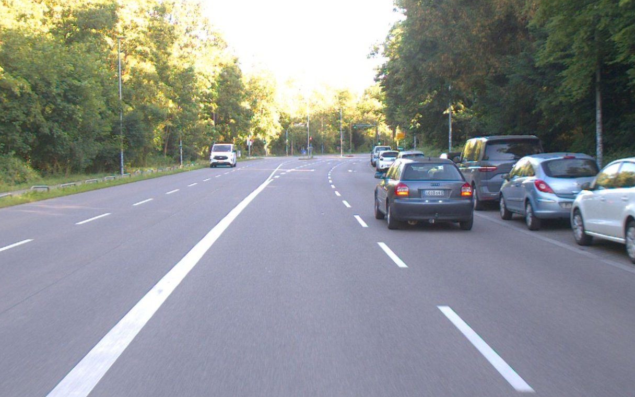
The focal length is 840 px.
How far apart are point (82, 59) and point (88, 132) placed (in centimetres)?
502

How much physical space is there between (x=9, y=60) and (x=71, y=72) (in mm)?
2949

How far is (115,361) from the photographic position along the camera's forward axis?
6213 millimetres

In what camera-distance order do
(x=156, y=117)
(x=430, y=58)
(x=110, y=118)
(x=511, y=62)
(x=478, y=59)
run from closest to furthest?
(x=511, y=62) < (x=478, y=59) < (x=430, y=58) < (x=110, y=118) < (x=156, y=117)

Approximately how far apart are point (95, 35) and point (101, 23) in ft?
9.34

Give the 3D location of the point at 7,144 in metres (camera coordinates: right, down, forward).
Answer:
(-14.62, -2.43, 39.51)

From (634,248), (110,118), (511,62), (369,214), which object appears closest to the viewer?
(634,248)

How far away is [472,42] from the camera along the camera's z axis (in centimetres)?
3401

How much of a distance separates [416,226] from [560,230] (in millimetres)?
2995

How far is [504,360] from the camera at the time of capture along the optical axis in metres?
6.51

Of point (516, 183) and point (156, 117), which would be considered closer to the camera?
point (516, 183)

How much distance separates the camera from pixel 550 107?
3001 cm

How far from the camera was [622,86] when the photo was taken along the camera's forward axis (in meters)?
24.8

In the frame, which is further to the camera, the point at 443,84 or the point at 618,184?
the point at 443,84

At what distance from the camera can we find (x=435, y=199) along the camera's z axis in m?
15.8

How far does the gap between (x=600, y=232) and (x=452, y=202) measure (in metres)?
3.09

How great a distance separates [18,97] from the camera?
39595 millimetres

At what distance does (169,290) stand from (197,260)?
96.0 inches

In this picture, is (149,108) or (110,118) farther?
(149,108)

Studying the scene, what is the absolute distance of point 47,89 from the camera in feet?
130

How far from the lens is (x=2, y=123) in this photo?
39.8 meters

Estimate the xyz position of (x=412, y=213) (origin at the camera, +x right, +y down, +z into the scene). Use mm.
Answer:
(1764, 272, 15797)

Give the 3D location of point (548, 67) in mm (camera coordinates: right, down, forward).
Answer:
(7358, -3979, 26794)
